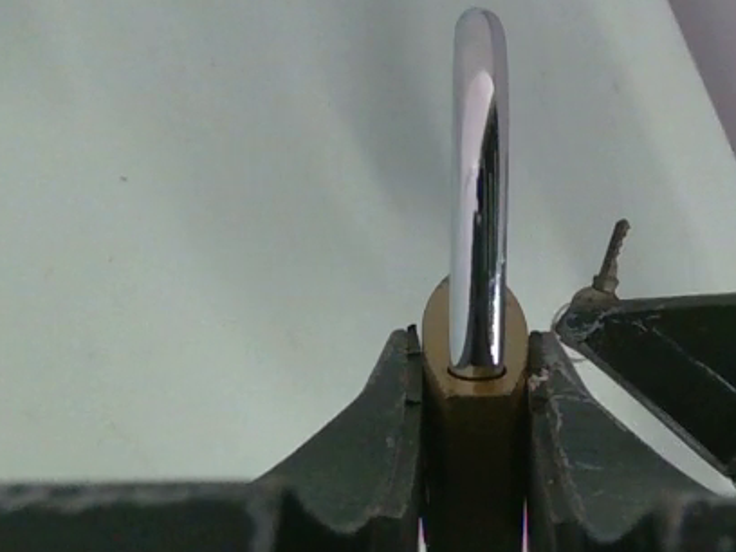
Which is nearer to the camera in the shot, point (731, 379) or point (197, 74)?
point (731, 379)

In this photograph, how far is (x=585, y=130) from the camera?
430 millimetres

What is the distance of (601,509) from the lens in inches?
2.66

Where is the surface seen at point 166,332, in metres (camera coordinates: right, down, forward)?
(-0.066, 0.019, 0.276)

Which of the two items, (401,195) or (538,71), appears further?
(538,71)

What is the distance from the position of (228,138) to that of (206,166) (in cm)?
1.5

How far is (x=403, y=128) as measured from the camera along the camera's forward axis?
0.353 m

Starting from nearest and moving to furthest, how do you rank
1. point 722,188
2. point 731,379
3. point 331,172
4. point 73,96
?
point 731,379 → point 73,96 → point 331,172 → point 722,188

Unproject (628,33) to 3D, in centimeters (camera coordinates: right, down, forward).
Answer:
(16.8, -15.7, 47.7)

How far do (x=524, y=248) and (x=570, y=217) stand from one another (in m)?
0.044

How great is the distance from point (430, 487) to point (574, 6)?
41.3 cm

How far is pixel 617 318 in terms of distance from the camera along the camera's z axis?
27.2 centimetres

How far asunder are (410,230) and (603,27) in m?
0.219

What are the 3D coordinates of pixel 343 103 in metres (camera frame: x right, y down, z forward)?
(-0.009, -0.074, 0.337)

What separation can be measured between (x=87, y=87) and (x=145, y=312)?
7.9 centimetres

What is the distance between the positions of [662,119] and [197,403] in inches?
13.81

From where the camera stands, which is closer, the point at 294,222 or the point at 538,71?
the point at 294,222

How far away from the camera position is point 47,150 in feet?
0.875

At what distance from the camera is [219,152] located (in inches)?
11.82

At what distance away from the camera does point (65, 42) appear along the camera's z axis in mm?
277

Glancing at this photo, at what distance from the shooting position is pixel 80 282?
0.264 metres

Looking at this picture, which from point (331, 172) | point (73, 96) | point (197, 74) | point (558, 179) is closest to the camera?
point (73, 96)

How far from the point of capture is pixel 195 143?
0.969 feet
